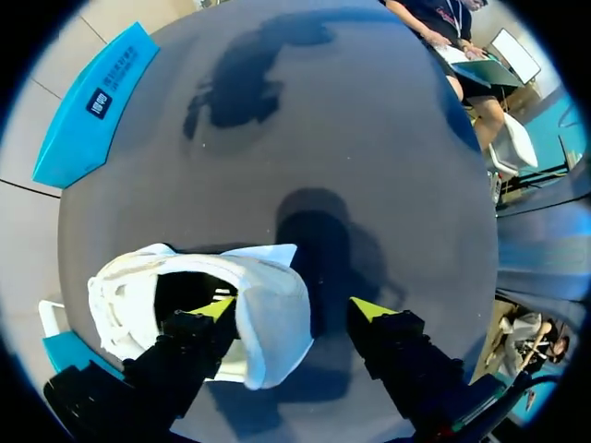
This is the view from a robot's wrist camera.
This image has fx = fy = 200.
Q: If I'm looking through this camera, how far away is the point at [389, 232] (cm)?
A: 18.0 cm
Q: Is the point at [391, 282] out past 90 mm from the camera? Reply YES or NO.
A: YES
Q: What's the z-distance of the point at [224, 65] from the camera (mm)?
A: 219 mm
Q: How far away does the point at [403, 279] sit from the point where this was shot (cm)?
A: 17.4 cm
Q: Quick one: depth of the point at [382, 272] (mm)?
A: 176 mm
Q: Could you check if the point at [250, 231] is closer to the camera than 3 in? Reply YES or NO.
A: NO
